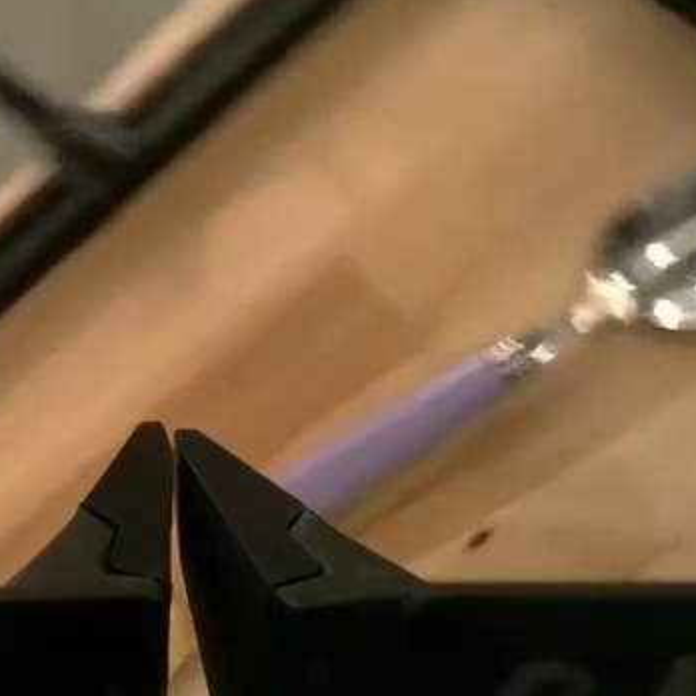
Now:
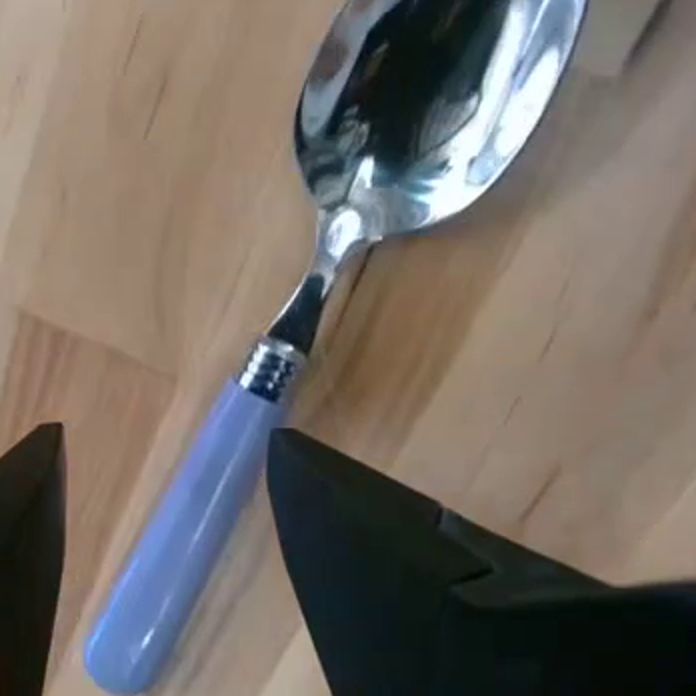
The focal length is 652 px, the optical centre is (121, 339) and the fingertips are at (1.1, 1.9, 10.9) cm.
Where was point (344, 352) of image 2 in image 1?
[561, 384]
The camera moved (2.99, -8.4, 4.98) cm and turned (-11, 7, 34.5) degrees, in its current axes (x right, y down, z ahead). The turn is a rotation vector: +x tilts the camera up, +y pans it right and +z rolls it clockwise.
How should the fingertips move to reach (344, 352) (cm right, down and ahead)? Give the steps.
In image 1: (561, 384)
Lens distortion: small
Corrected for the turn = (561, 384) rotated by (11, -7, -34.5) degrees = (387, 38)
Disparity in y = 38 - 352 = -314 px
Pixels from centre = 38 - 339 = -301 px
Depth = (focal length · move down - pixels from centre · move ahead) / disparity = (652 · (-8.4) - (-301) · 4.98) / (-314) = (-5476.8 - (-1498.98)) / (-314) = -3977.82 / (-314) = 12.7 cm
Right of the camera = (x - centre x) · depth / focal length = (344 - 121) · 12.7 / 652 = 4.3 cm
Down from the camera = (y - centre y) · depth / focal length = (352 - 339) · 12.7 / 652 = 0.3 cm
From the fingertips = (right, down, depth) - fingertips = (4.3, 0.3, 12.7) - (1.1, 1.9, 10.9) = (3.2, -1.6, 1.8) cm
Would closing now pinch that exact spot? no
